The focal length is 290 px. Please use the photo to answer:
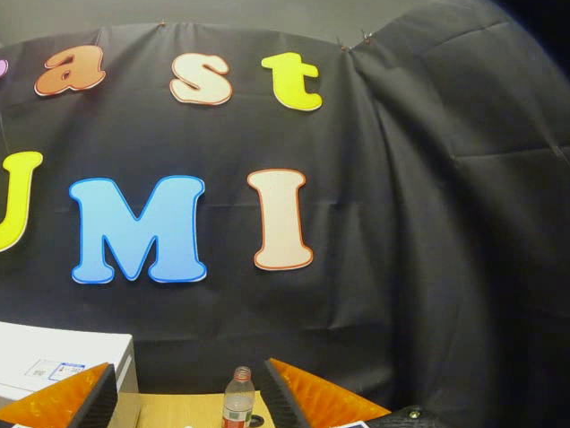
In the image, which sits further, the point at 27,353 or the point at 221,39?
the point at 221,39

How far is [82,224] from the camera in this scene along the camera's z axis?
1.812 feet

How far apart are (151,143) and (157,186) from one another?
13.2 cm

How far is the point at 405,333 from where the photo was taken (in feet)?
2.385

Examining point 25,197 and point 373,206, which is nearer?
point 25,197

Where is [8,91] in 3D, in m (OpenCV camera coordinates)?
(-0.738, -0.470, 0.470)

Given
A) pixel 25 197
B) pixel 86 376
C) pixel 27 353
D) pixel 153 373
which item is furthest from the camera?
pixel 153 373

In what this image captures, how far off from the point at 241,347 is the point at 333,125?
0.772 metres

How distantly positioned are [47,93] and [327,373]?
48.18 inches

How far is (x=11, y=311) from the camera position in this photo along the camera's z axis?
0.423m

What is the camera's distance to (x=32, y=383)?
203 millimetres

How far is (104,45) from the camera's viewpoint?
612 mm

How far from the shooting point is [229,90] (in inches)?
29.79

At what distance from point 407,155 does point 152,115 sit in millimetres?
728

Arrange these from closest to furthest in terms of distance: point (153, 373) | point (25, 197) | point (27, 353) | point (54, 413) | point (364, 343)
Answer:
point (54, 413), point (27, 353), point (25, 197), point (153, 373), point (364, 343)

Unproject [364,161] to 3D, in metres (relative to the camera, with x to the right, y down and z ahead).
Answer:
(0.252, -0.179, 0.847)

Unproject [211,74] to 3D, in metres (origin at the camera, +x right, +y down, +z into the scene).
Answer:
(-0.175, -0.476, 0.743)

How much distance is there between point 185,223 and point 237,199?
14.9 centimetres

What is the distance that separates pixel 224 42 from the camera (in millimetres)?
782

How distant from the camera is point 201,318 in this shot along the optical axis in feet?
2.086

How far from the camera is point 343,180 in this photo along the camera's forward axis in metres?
0.827

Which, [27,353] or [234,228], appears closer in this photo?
[27,353]

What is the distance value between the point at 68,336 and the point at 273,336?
50.6cm
